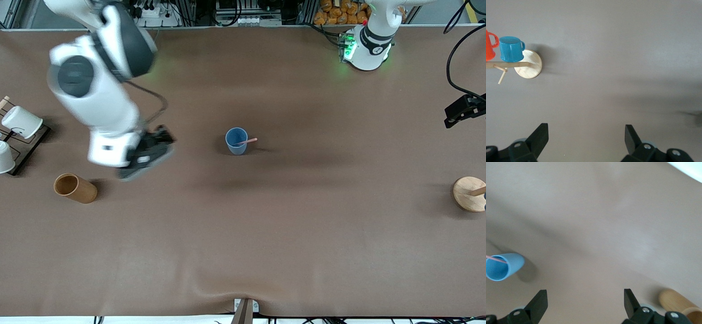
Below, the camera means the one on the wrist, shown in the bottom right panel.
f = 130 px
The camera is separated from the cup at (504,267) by 44 cm.
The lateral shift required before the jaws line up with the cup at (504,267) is 30 cm to the left.
